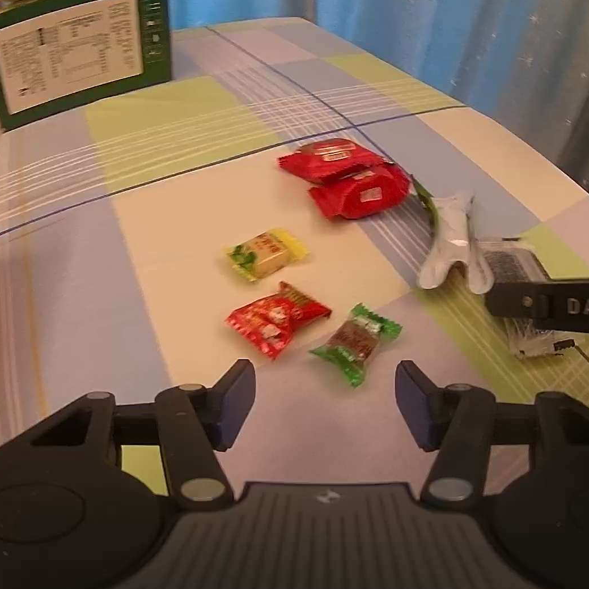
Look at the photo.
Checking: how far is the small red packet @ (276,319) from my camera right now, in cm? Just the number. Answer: 20.6
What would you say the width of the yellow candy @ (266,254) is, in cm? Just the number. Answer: 2.5
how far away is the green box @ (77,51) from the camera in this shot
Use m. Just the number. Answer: 0.330
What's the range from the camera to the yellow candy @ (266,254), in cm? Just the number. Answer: 24.3
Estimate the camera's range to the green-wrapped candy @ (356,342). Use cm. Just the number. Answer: 20.6
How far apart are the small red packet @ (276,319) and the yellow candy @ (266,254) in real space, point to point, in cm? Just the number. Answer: 5.1
